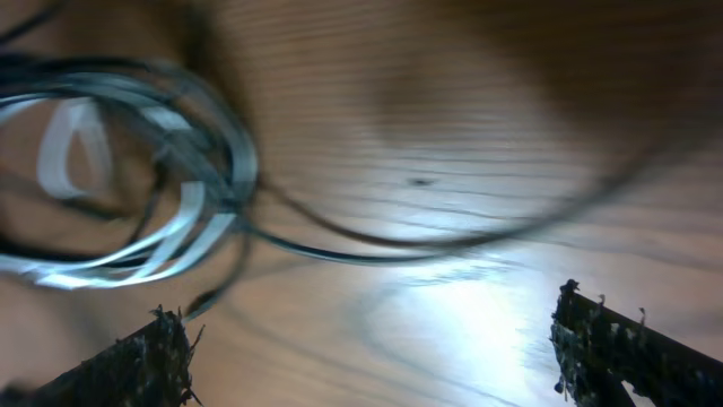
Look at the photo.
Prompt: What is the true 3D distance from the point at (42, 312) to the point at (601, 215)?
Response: 0.443m

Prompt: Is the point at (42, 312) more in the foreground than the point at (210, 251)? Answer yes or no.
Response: no

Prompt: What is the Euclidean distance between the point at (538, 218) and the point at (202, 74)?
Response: 0.174m

